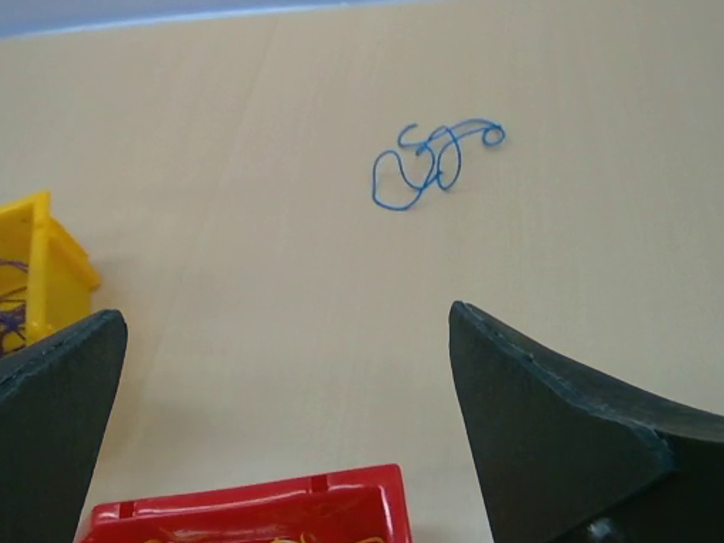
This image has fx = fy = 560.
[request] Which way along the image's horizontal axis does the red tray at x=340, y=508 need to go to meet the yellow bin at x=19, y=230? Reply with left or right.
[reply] left
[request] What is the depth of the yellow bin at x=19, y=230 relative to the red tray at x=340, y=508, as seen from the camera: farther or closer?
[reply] farther
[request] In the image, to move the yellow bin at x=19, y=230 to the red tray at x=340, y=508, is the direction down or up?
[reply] down
